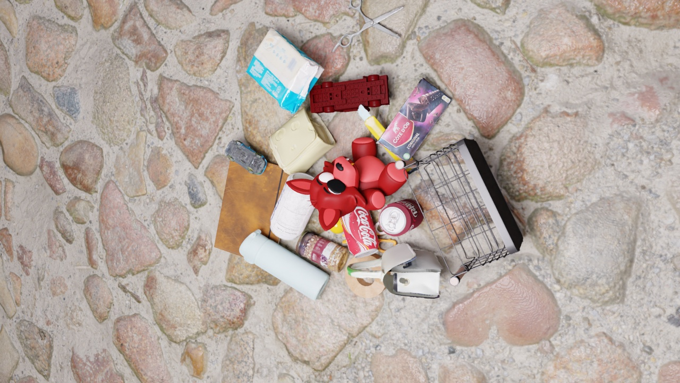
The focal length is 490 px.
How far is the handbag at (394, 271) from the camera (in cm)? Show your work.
Edges: (348, 265), (440, 274)
Physical size parallel to the image plane ~ 17.6 cm
Size in pixels = sqrt((440 - 348)**2 + (274 - 265)**2) = 92 px
Distance from the camera = focal length * physical size / size in pixels = 490 * 17.6 / 92 = 93.7 cm
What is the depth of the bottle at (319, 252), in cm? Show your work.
Edges: (299, 242), (346, 262)
Physical size parallel to the image plane ~ 11.2 cm
Size in pixels = sqrt((346 - 299)**2 + (262 - 242)**2) = 51 px
Distance from the camera = focal length * physical size / size in pixels = 490 * 11.2 / 51 = 107.6 cm
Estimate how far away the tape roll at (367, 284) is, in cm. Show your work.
Edges: (366, 256), (366, 298)
Physical size parallel to the image plane ~ 9.0 cm
Size in pixels = 298 - 256 = 42 px
Distance from the camera = focal length * physical size / size in pixels = 490 * 9.0 / 42 = 105.0 cm
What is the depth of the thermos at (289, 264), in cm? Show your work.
Edges: (244, 240), (322, 290)
Physical size parallel to the image plane ~ 20.9 cm
Size in pixels = sqrt((322 - 244)**2 + (290 - 240)**2) = 93 px
Distance from the camera = focal length * physical size / size in pixels = 490 * 20.9 / 93 = 110.1 cm
